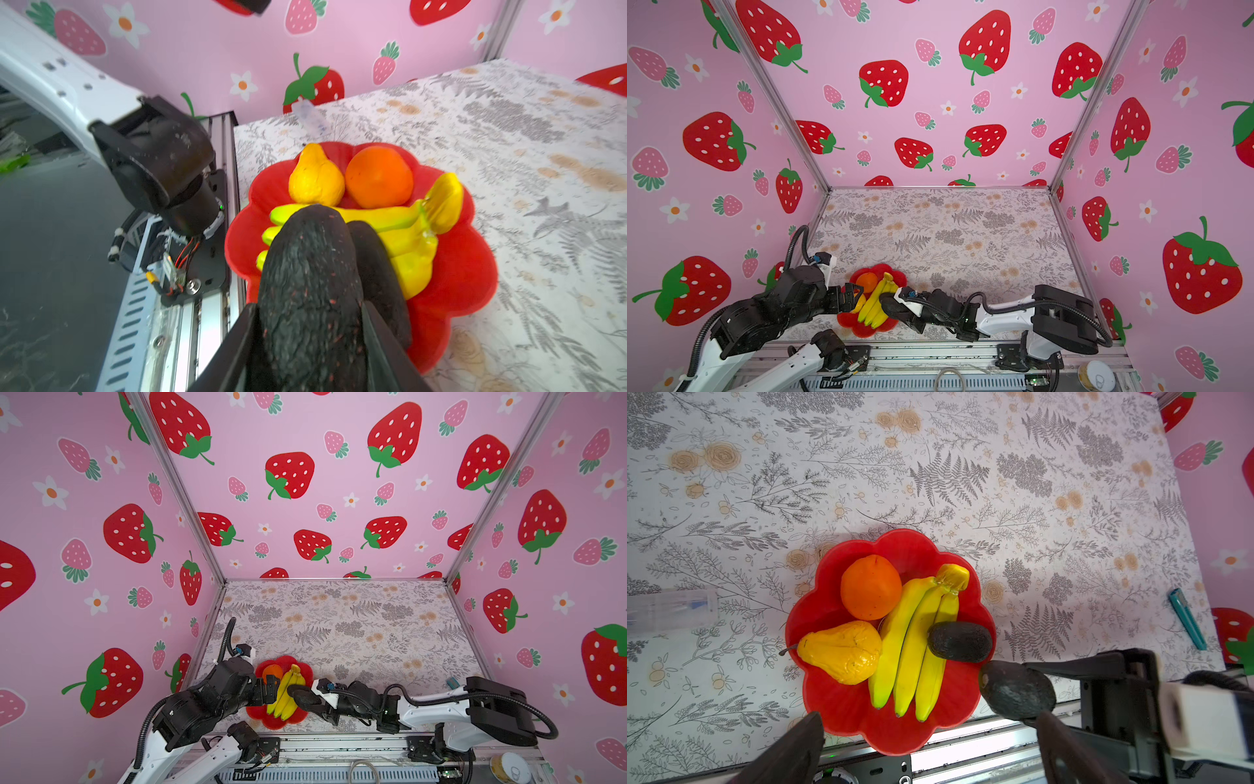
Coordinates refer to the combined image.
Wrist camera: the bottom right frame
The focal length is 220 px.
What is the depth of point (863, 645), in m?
0.24
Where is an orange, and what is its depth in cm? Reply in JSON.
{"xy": [870, 586], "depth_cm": 25.2}
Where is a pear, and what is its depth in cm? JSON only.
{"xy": [845, 652], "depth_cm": 23.3}
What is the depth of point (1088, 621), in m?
0.42
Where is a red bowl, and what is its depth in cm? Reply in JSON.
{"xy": [833, 701], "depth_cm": 24.1}
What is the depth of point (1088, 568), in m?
0.44
